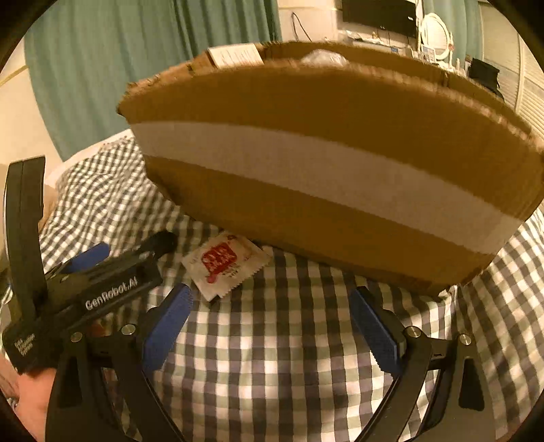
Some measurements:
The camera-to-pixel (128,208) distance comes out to 255 mm.
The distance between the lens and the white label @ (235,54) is 149 mm.
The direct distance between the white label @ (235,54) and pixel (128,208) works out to 248 mm.
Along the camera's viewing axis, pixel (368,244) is 109 mm out.
